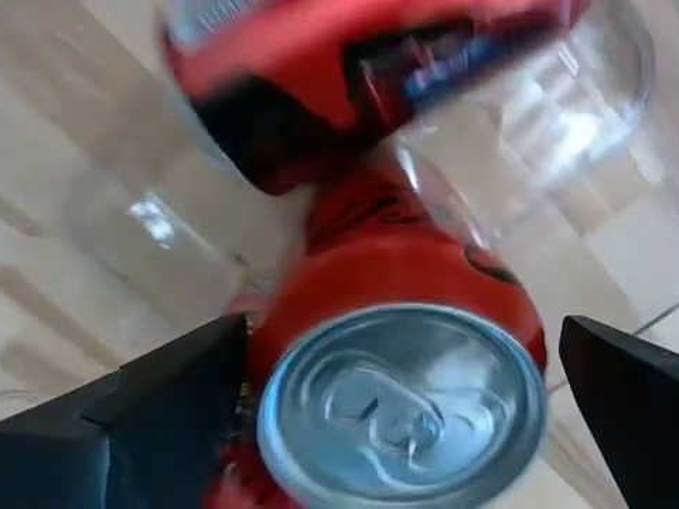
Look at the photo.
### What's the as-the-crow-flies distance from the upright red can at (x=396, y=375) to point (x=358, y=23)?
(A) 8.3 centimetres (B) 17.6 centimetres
A

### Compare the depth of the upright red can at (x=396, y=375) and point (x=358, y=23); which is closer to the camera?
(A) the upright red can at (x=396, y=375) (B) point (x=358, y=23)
A

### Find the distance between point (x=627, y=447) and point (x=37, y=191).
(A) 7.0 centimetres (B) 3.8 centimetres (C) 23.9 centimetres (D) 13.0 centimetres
C

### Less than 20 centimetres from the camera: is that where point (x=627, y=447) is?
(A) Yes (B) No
A

